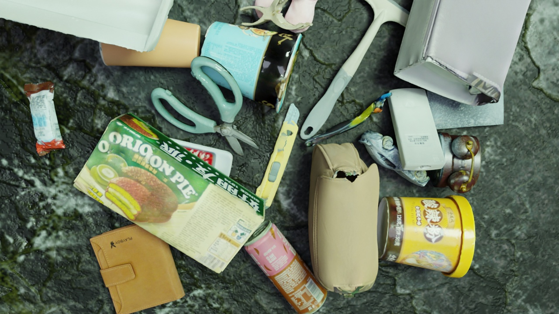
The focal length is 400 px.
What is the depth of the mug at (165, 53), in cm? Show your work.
Opposite edges: (99, 43), (199, 46)
True size across the view ~ 13.8 cm
Size in pixels = sqrt((199 - 99)**2 + (46 - 43)**2) = 100 px
Distance = focal length * true size / size in pixels = 400 * 13.8 / 100 = 55.2 cm
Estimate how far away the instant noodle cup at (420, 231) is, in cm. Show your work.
Opposite edges: (377, 236), (475, 236)
True size across the view ~ 14.4 cm
Size in pixels = 475 - 377 = 98 px
Distance = focal length * true size / size in pixels = 400 * 14.4 / 98 = 58.8 cm
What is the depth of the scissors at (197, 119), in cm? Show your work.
Opposite edges: (191, 62), (257, 148)
True size across the view ~ 15.4 cm
Size in pixels = sqrt((257 - 191)**2 + (148 - 62)**2) = 108 px
Distance = focal length * true size / size in pixels = 400 * 15.4 / 108 = 57.0 cm
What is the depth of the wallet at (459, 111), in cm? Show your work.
Opposite edges: (430, 109), (503, 109)
True size across the view ~ 11.2 cm
Size in pixels = 503 - 430 = 73 px
Distance = focal length * true size / size in pixels = 400 * 11.2 / 73 = 61.4 cm
